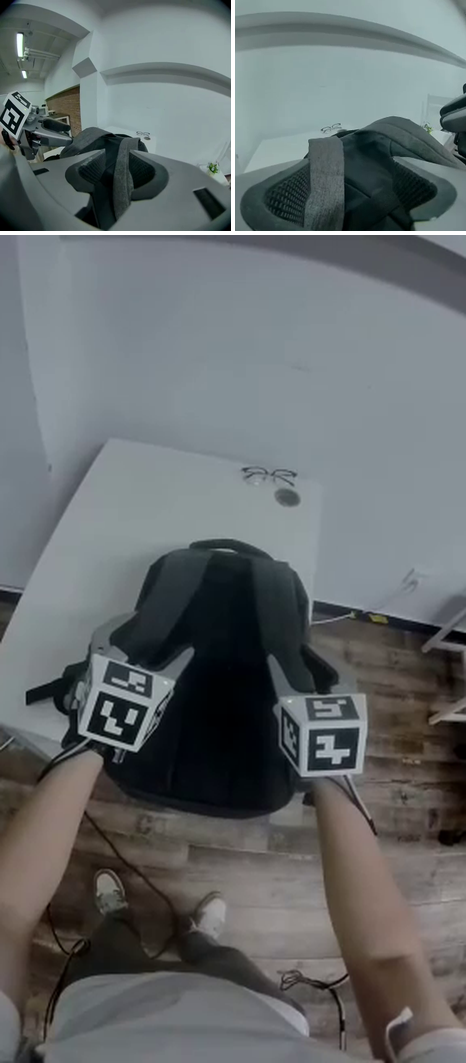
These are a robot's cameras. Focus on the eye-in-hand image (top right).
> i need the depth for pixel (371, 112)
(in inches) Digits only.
41.4
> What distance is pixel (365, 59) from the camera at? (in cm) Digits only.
88.1
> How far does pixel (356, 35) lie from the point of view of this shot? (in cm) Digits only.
78.8
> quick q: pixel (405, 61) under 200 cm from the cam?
yes
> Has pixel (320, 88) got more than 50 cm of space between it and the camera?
yes
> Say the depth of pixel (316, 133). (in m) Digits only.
0.792
